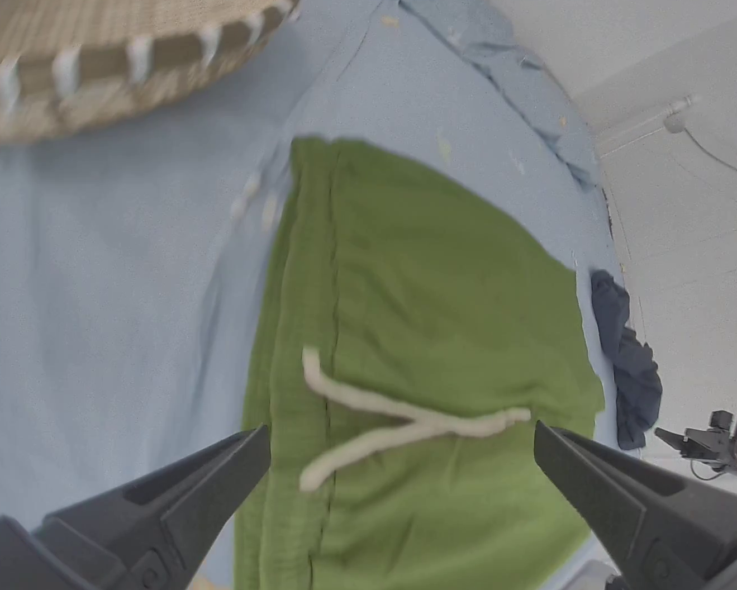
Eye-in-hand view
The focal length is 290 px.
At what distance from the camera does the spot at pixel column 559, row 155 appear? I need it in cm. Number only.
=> 61.3
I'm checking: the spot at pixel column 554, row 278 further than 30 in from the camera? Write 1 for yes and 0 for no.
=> 0
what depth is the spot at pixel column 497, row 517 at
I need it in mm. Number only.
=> 191
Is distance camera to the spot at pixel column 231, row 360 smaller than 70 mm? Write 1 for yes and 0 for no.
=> 0
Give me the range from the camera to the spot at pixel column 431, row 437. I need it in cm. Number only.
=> 17.1
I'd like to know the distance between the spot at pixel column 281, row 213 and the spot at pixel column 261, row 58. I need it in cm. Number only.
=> 14.7
